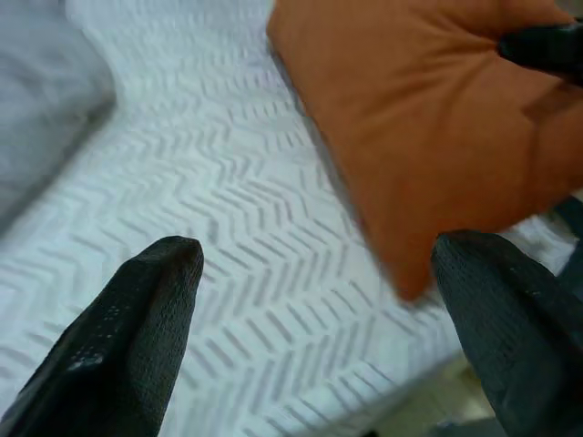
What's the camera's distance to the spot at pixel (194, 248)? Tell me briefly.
0.099 metres, roughly.
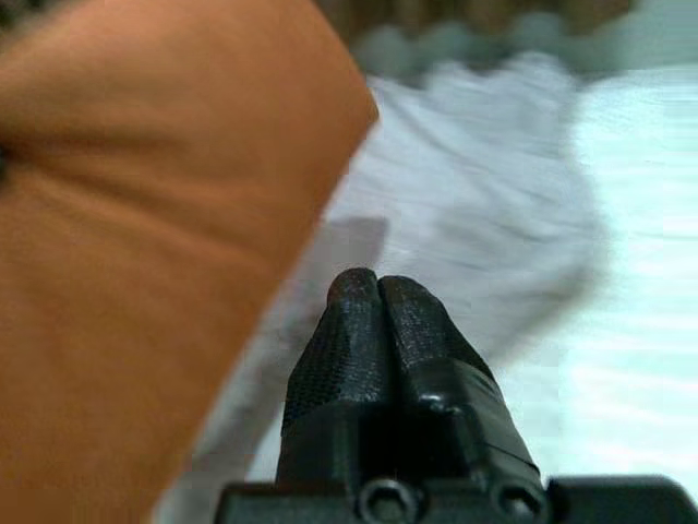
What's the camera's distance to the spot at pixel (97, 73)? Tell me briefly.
0.205 metres, roughly.
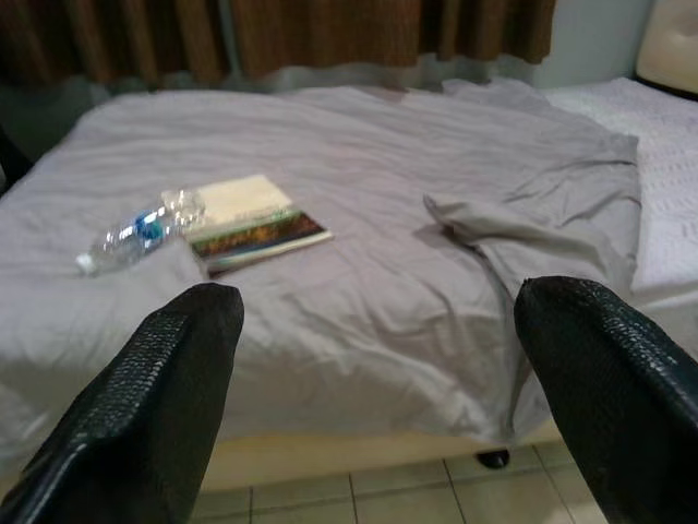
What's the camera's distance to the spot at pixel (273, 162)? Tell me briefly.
0.900 metres, roughly.
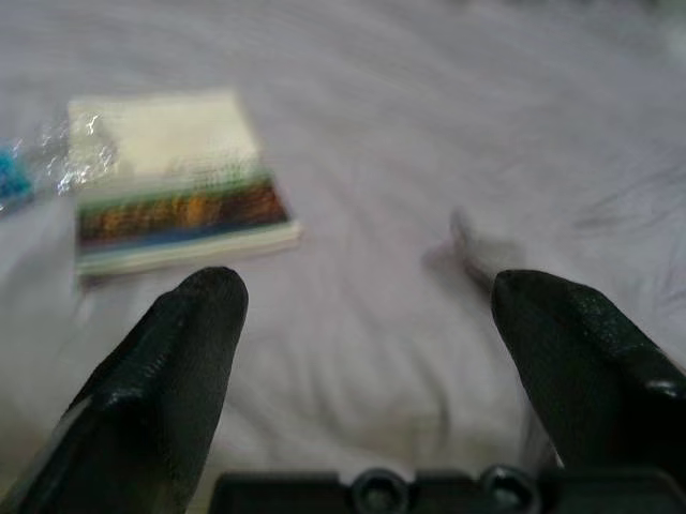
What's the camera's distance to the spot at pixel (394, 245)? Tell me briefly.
0.420 metres, roughly.
